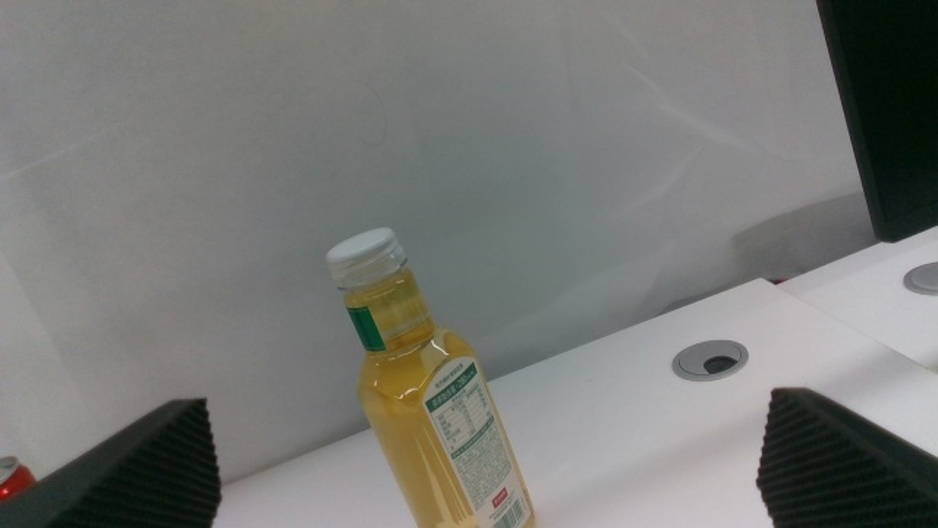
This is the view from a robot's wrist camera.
Q1. Is the gap between the fingertips and the bottle smaller than 50cm?
1. No 2. Yes
A1. 2. Yes

